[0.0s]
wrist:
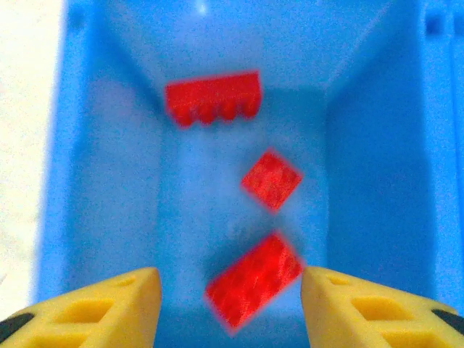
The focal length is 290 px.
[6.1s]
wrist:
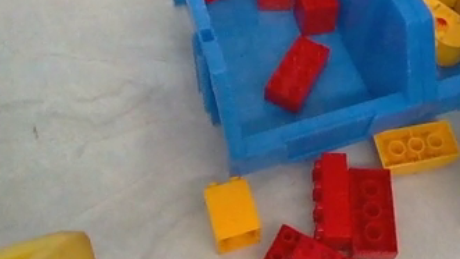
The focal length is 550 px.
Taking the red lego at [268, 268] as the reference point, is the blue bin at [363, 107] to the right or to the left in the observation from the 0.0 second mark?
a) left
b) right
b
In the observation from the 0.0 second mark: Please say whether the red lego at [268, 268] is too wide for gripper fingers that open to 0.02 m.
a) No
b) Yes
b
